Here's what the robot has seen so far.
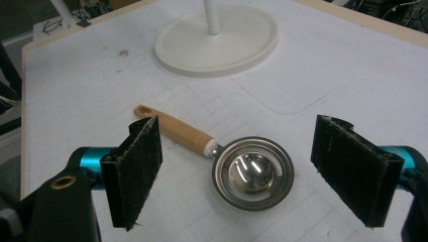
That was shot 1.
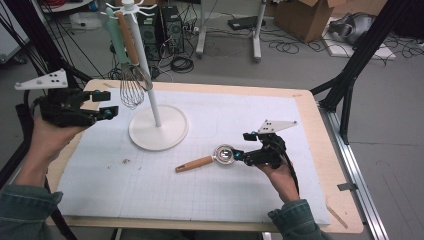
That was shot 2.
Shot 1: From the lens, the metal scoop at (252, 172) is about 20 cm away.
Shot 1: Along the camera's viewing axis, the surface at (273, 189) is 18 cm out.
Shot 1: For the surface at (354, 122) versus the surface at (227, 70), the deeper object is the surface at (227, 70).
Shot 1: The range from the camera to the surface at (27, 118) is 31 cm.
